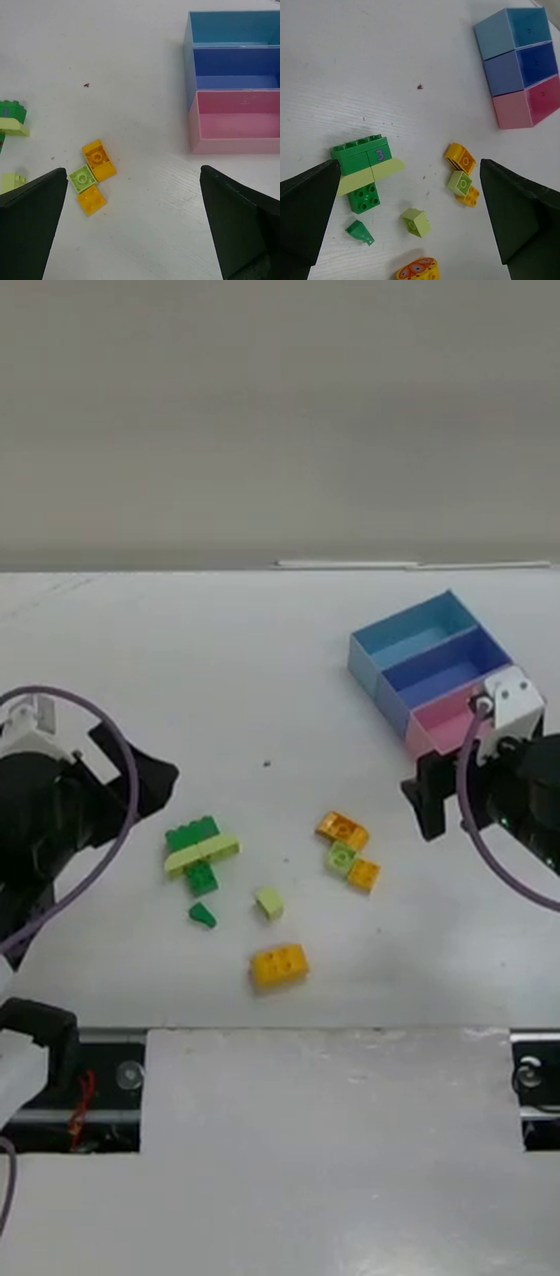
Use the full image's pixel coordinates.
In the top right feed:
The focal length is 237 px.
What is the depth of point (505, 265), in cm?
10.9
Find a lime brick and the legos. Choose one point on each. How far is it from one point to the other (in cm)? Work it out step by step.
Lime brick: at (460, 183), depth ≈ 38.8 cm
Legos: at (414, 222), depth ≈ 31.6 cm
Gap in the image plane ≈ 8.3 cm
Depth gap = 38.8 - 31.6 = 7.2 cm
Distance = √(gap in the image plane² + depth gap²) = √(8.3² + 7.2²) = 11.0 cm
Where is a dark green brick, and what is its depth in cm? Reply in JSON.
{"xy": [363, 156], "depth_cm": 27.6}
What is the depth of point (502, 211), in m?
0.112
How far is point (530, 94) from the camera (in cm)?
58.3
